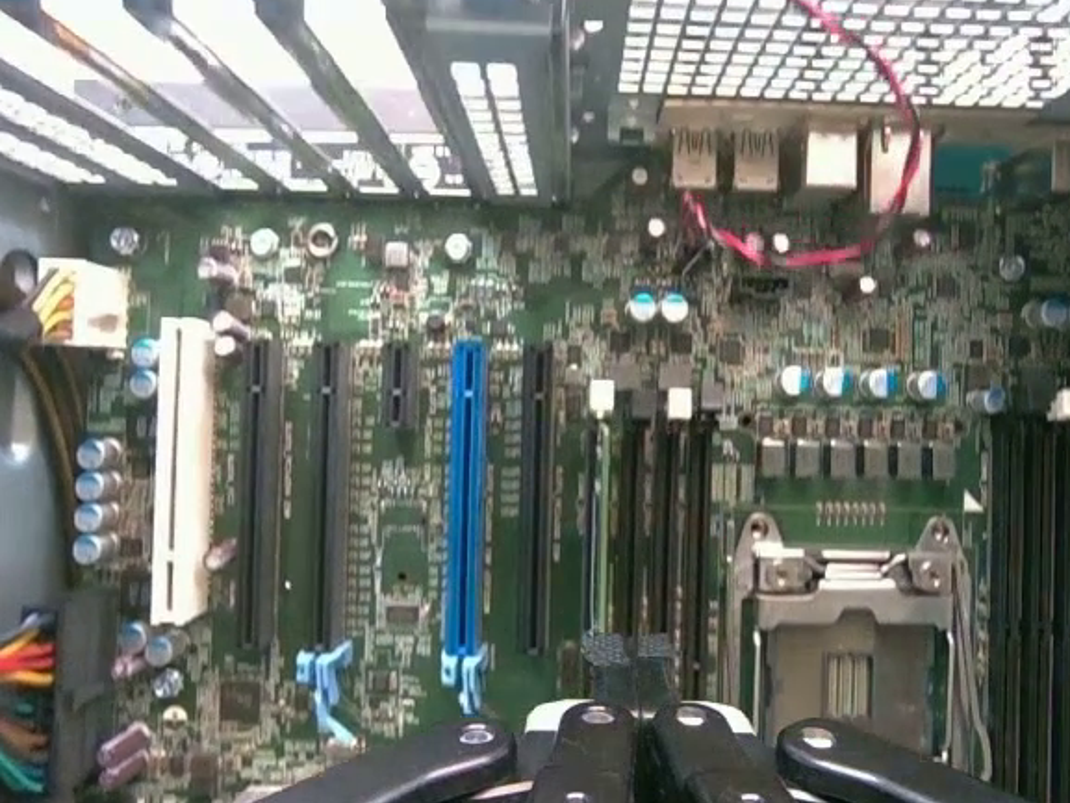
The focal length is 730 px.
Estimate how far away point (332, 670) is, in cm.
20.9
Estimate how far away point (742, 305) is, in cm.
22.5
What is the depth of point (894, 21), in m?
0.15
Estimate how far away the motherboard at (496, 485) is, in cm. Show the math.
Actual size ~ 26.6 cm
Edge pixels: (122, 509), (990, 454)
Apparent size = sqrt((990 - 122)**2 + (509 - 454)**2) = 870 px
Distance from the camera = focal length * actual size / apparent size = 730 * 26.6 / 870 = 22.3 cm
